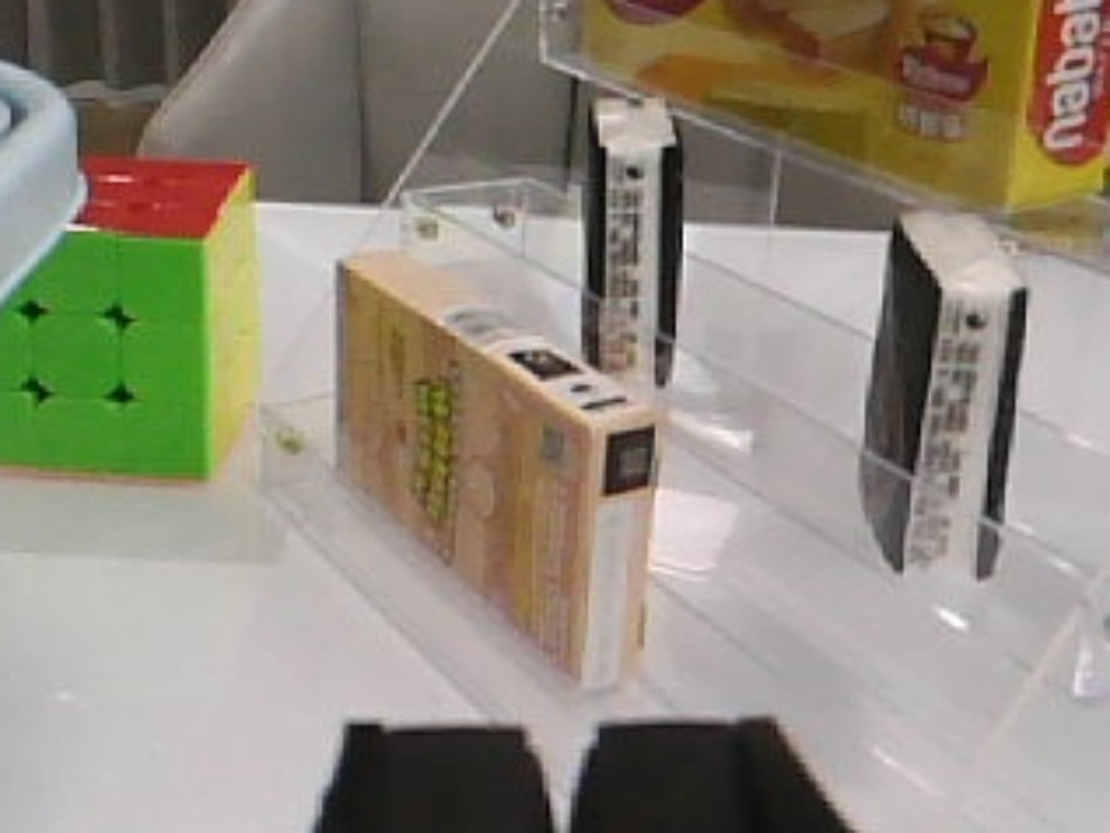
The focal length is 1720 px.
The image puts the tissue at a depth of 393 mm.
The true length of the tissue, not its pixel size, is 82 mm.
